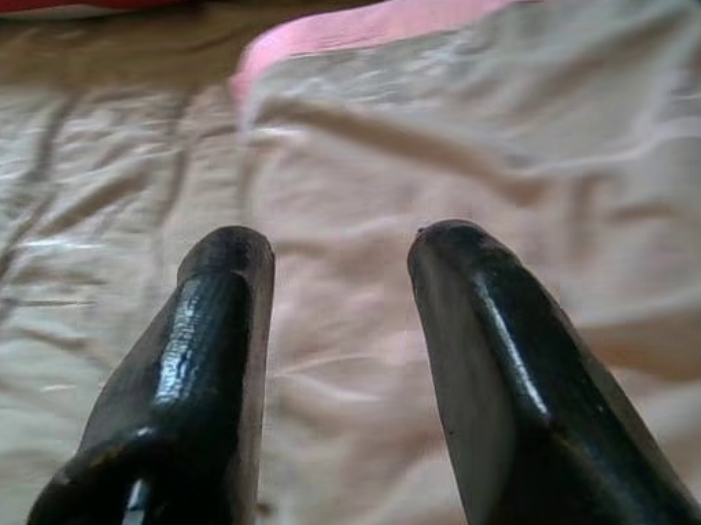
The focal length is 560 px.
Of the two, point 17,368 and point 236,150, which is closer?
point 17,368

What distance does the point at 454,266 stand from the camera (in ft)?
0.267

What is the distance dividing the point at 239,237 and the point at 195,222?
17.90 inches

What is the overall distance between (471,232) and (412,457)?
7.41 inches

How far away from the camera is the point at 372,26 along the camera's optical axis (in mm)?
483

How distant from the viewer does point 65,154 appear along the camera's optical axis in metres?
0.590

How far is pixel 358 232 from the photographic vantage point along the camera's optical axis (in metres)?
0.327

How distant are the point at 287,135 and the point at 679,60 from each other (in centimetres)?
26.2

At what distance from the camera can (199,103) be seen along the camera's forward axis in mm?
627

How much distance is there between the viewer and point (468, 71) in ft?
1.322

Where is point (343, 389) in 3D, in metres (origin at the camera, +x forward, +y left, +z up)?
(0.276, 0.004, -0.064)

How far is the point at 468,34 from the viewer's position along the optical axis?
42.9 cm

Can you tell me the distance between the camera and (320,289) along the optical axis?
1.035ft

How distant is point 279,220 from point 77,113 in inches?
15.88

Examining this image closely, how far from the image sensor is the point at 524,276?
0.075 meters

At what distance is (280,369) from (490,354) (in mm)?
241

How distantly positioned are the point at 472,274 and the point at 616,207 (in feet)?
0.850

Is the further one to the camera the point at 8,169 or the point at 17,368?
the point at 8,169

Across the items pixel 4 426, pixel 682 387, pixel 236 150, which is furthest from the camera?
pixel 236 150

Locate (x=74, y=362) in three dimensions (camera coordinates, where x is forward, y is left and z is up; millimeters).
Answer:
(434, 220, -80)

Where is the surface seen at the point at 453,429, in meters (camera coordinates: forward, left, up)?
(0.082, -0.015, -0.025)

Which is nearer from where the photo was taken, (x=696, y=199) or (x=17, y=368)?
(x=696, y=199)

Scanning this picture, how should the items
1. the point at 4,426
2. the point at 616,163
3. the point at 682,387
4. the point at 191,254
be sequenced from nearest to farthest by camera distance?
1. the point at 191,254
2. the point at 682,387
3. the point at 616,163
4. the point at 4,426
